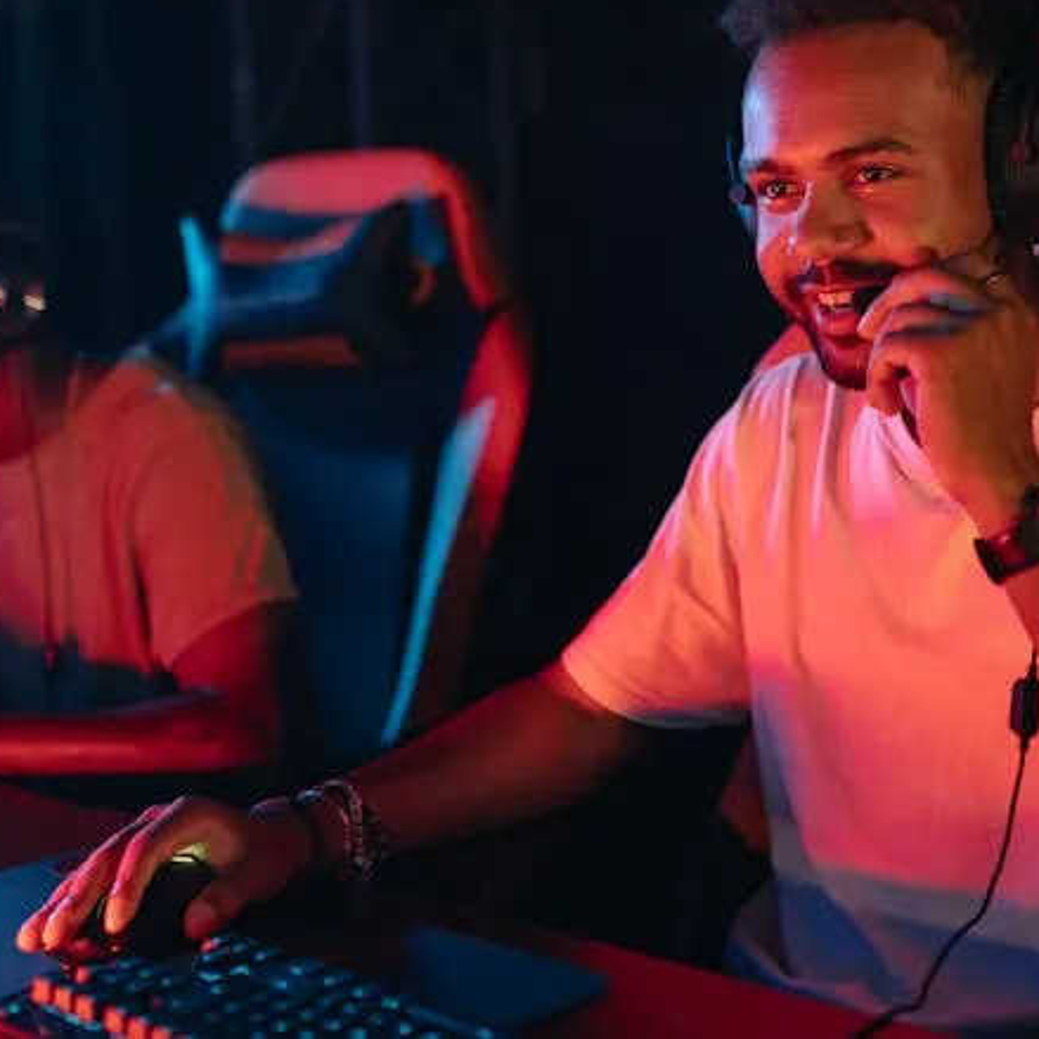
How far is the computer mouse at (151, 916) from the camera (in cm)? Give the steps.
Endpoints: (86, 955), (215, 874)
Physical span ≈ 7.9 cm
Apparent span = √((215 - 86)² + (955 - 874)²) = 152 px
Focal length ≈ 1960 px
Depth = focal length × physical span / apparent span = 1960 × 7.9 / 152 = 101.9 cm
